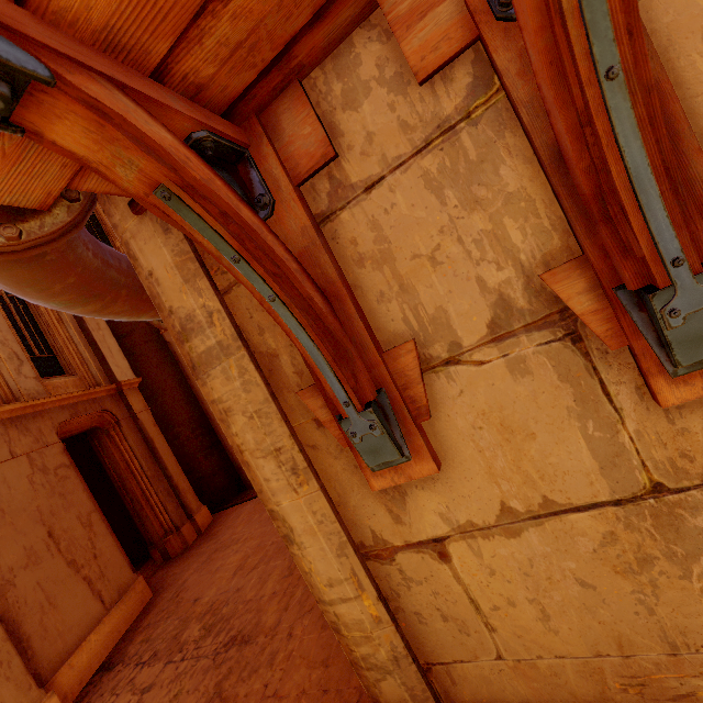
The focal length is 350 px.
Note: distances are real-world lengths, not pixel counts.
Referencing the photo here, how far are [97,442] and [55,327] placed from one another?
10.0 ft

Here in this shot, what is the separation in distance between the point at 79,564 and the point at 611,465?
27.6 ft

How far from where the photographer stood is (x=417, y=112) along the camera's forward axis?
1161 millimetres

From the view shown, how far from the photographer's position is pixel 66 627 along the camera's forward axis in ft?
18.4

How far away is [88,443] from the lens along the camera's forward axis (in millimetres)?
9094

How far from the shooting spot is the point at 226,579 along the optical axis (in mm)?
6363

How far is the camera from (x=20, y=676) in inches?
184

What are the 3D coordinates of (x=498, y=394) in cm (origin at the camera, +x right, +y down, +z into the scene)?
(53, 16, 128)

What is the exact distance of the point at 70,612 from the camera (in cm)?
577

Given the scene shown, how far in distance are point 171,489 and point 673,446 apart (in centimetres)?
1085

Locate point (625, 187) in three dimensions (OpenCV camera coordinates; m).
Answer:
(0.68, -0.41, 0.87)

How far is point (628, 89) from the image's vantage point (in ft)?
2.57

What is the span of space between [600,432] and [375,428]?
30.0 inches

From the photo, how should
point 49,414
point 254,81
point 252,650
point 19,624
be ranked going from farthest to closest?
point 49,414, point 19,624, point 252,650, point 254,81

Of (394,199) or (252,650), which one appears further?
(252,650)

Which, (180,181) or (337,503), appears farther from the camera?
(337,503)

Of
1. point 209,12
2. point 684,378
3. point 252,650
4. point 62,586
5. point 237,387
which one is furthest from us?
point 62,586

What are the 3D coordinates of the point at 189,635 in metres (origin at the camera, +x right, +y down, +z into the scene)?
(-2.43, 4.27, 5.28)

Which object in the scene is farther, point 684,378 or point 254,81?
point 254,81

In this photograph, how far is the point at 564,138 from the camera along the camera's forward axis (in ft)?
2.99

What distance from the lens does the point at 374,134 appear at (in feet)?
4.02

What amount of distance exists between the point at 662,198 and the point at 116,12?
1.35 meters

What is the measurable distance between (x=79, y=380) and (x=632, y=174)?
10.9 m
